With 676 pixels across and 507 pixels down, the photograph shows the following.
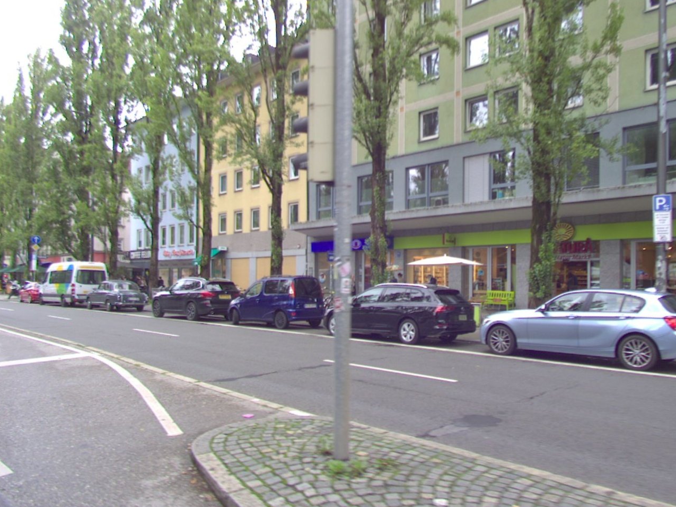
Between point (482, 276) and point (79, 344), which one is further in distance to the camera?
point (482, 276)

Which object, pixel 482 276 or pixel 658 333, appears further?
pixel 482 276

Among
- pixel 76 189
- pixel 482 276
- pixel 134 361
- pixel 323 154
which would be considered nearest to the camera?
pixel 323 154

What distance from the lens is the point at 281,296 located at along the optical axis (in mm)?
17200

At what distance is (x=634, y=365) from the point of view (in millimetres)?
8778

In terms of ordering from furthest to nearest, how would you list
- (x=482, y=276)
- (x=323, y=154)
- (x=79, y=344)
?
(x=482, y=276) → (x=79, y=344) → (x=323, y=154)

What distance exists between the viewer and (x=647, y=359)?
346 inches

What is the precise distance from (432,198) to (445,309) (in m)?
15.0

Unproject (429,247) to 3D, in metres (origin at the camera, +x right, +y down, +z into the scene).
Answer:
(4.59, -0.30, 26.10)

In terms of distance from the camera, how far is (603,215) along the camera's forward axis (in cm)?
1975

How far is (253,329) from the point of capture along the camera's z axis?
18085 millimetres

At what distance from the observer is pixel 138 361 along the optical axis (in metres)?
10.1

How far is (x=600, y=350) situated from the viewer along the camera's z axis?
9.32 m

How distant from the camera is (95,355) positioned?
33.7ft

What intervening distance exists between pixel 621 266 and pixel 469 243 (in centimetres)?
688

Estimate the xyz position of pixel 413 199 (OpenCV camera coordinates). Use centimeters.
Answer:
(395, -274, 2721)

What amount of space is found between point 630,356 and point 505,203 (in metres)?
12.6

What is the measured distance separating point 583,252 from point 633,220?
6.94ft

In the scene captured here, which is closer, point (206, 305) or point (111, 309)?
point (206, 305)

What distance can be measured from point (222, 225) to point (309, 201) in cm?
1123

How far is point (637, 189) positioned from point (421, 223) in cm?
1003

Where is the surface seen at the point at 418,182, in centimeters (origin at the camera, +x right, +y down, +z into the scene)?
(446, -375, 2885)

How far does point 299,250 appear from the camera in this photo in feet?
112
